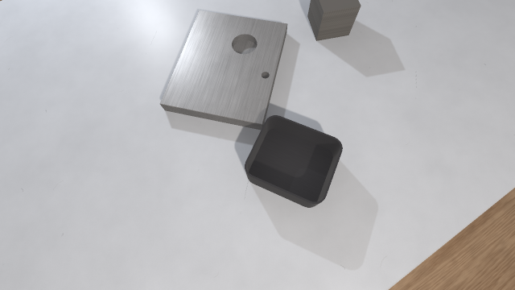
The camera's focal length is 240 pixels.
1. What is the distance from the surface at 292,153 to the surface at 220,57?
0.155 m.
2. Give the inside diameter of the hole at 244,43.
0.034 m.
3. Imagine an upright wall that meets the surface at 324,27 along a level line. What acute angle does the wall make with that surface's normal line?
90°.
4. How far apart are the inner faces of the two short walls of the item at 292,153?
0.082 m.
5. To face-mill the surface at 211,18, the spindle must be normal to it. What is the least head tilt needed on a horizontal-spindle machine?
90°.
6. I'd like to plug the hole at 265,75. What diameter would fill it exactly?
0.010 m.
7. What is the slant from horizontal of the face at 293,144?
0°.
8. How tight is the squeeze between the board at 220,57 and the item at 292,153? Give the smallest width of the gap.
0.005 m.
